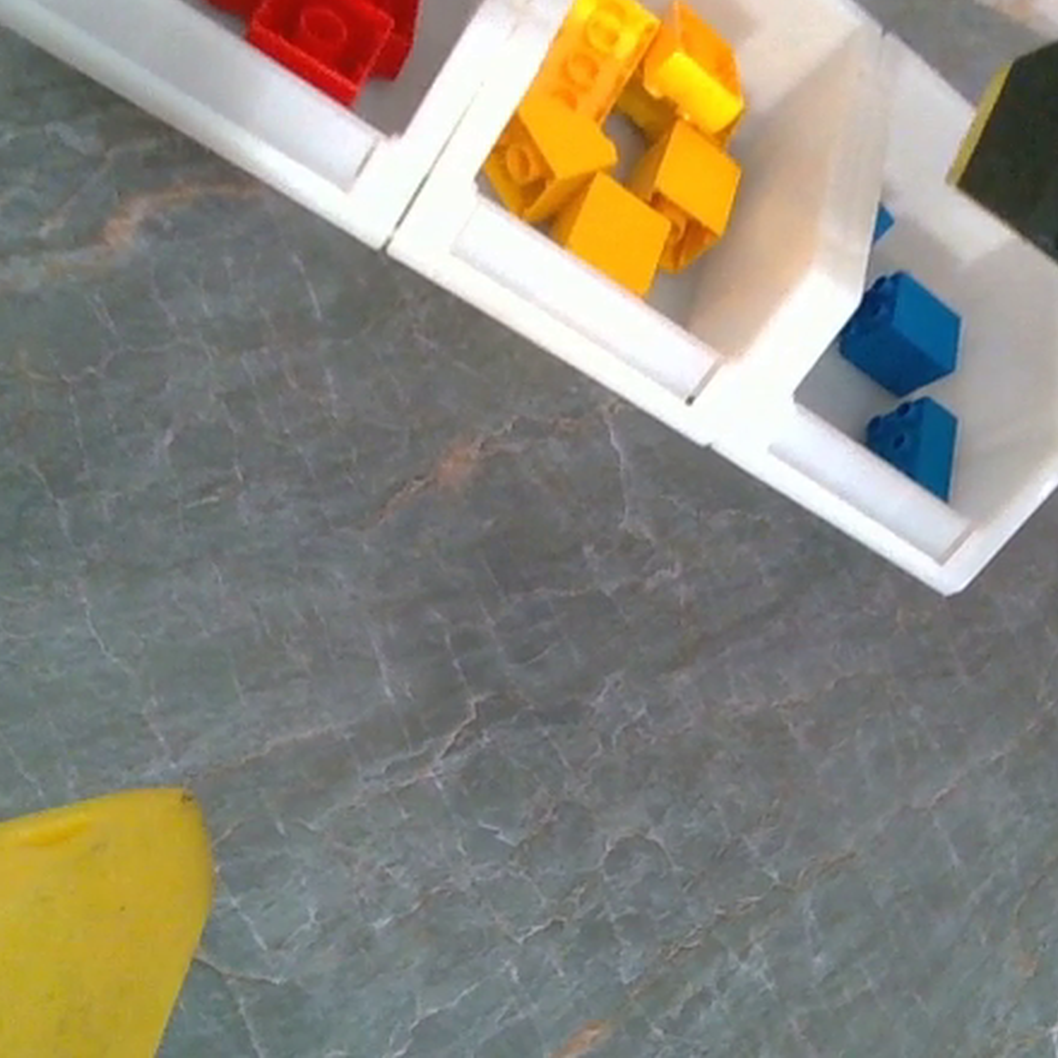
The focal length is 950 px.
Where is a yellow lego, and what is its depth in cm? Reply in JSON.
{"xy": [607, 227], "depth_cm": 31.4}
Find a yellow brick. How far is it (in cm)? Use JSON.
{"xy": [688, 70], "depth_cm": 33.1}
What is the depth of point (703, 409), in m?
0.310
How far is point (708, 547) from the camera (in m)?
0.339
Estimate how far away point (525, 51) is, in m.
0.257
